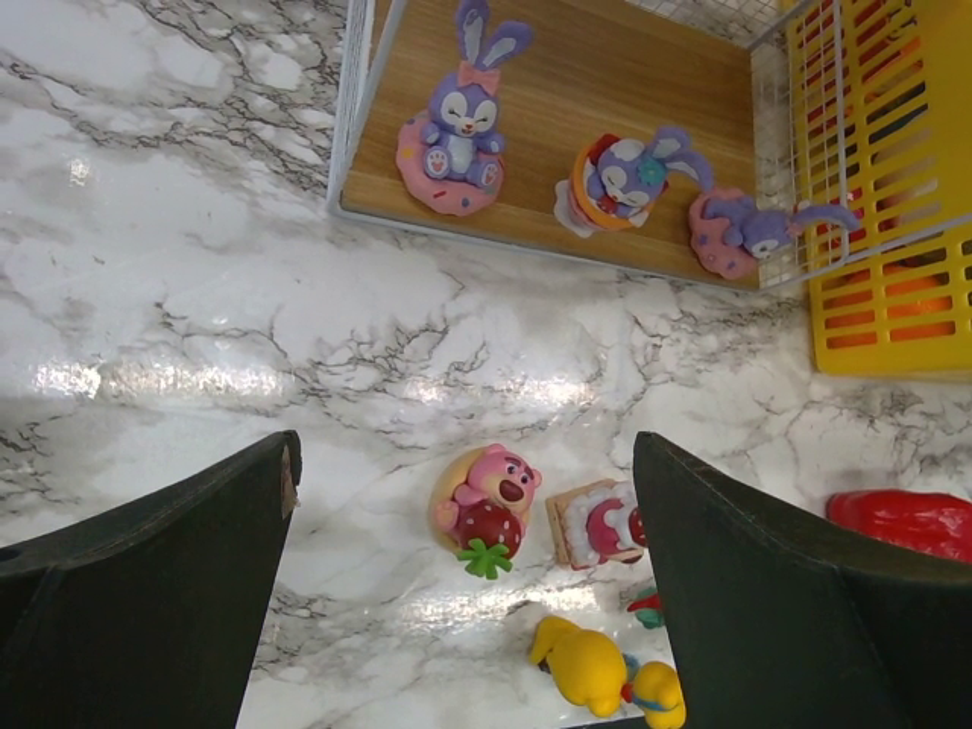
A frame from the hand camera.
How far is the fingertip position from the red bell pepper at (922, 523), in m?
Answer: 0.381m
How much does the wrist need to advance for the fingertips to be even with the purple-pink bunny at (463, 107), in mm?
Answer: 213mm
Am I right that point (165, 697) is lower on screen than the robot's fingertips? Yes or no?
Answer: yes
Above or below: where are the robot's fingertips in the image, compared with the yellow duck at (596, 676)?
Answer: above
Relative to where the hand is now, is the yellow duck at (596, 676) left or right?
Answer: right
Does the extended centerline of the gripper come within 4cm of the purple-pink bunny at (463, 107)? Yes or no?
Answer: yes
